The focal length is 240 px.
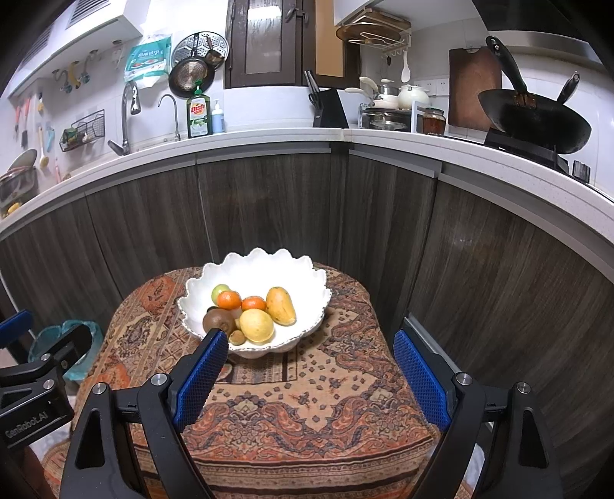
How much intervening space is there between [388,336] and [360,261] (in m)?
0.238

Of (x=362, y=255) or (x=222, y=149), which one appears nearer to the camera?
(x=222, y=149)

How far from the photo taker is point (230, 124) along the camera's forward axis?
3.105ft

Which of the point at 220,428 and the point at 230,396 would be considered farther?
the point at 230,396

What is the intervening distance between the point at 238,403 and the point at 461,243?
0.435 m

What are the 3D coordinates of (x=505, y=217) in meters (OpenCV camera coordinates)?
(0.276, -0.067, 0.247)

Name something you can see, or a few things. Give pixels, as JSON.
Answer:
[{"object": "wok", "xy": [533, 119]}]

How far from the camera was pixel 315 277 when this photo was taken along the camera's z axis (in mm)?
470

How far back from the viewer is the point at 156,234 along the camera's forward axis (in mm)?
608

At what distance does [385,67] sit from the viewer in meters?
0.904

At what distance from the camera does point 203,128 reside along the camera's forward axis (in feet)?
2.764

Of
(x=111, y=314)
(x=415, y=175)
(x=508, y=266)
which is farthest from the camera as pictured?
(x=111, y=314)

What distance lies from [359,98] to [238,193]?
3.000 ft

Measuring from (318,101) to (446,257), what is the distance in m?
0.976

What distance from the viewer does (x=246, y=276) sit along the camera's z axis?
52.3 cm

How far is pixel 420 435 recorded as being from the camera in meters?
0.234

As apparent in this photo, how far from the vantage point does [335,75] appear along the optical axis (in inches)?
40.31

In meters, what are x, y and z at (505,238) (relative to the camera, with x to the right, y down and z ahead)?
(0.279, -0.037, 0.252)
